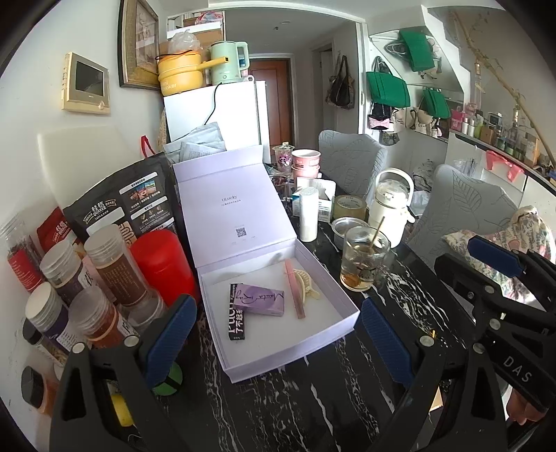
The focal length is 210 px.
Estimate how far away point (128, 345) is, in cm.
6.0
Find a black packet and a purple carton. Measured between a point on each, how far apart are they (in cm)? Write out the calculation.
Black packet: at (237, 321), depth ≈ 33.7 cm
Purple carton: at (259, 299), depth ≈ 36.5 cm
Difference across the image ≈ 4.8 cm
Depth difference = 36.5 - 33.7 = 2.8 cm
Total distance = √(difference across the image² + depth difference²) = √(4.8² + 2.8²) = 5.6 cm
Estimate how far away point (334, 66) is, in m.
1.93
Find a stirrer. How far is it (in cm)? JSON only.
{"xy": [377, 230], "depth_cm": 38.0}
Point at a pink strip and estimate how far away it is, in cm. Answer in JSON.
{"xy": [294, 293], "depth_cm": 38.0}
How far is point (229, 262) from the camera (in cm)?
42.3
